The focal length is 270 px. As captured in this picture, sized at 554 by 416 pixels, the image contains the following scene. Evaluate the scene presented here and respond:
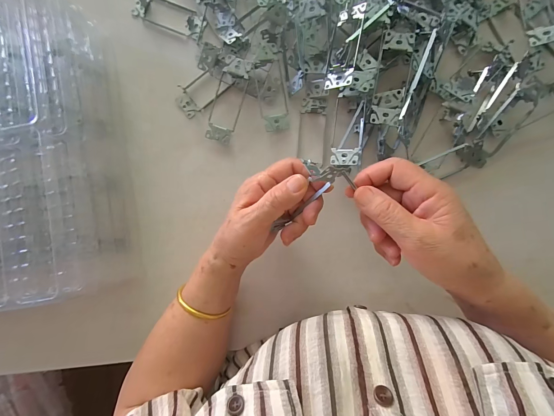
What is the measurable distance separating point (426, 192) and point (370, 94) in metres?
0.162

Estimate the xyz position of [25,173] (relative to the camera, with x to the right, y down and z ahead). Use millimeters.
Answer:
(-267, -36, 285)

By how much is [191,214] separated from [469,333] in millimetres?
324

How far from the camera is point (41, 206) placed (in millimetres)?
290

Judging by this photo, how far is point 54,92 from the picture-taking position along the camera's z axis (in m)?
0.282

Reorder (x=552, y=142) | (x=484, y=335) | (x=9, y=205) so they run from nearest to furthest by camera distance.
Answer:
(x=484, y=335), (x=9, y=205), (x=552, y=142)

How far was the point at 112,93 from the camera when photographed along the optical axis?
14.42 inches

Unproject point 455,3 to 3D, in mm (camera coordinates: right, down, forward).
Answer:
(212, -242, 318)

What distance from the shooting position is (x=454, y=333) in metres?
0.211

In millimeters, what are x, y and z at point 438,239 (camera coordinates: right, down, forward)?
(126, 24, 211)

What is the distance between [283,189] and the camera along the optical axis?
237mm

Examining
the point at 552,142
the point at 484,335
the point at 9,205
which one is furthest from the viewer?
the point at 552,142

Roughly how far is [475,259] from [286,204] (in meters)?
0.154

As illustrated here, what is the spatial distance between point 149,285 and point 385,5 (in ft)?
1.519

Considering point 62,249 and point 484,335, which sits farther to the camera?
point 62,249

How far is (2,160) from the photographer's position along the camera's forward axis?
27.7 centimetres

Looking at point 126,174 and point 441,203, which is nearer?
point 441,203

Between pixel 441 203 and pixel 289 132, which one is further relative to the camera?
pixel 289 132

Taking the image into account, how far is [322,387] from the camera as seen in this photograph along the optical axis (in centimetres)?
18.9

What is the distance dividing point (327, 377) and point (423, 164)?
10.50 inches

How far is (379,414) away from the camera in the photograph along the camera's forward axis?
173 mm

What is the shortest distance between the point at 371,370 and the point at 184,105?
0.365m

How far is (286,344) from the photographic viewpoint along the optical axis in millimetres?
227
